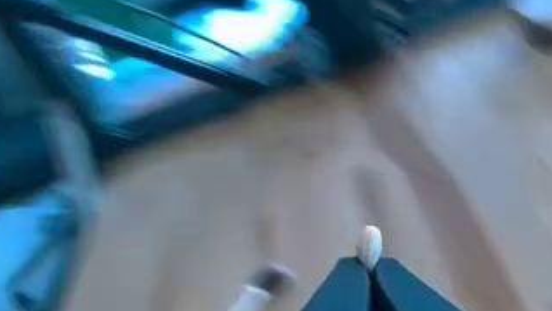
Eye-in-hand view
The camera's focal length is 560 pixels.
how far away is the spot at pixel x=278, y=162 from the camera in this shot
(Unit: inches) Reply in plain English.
The camera sees the spot at pixel x=278, y=162 at a depth of 24.3 in.

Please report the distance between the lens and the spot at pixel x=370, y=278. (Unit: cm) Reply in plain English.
From the lens, the spot at pixel x=370, y=278 is about 9.5 cm away.

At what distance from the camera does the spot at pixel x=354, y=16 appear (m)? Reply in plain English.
Seen from the camera, the spot at pixel x=354, y=16 lies at a depth of 0.693 m.

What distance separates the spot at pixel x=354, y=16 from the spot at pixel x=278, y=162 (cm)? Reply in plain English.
The distance of the spot at pixel x=354, y=16 from the spot at pixel x=278, y=162 is about 21.5 cm.

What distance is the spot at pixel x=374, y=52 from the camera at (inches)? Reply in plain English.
The spot at pixel x=374, y=52 sits 28.1 in from the camera.

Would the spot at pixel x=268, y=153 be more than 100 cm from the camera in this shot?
nope

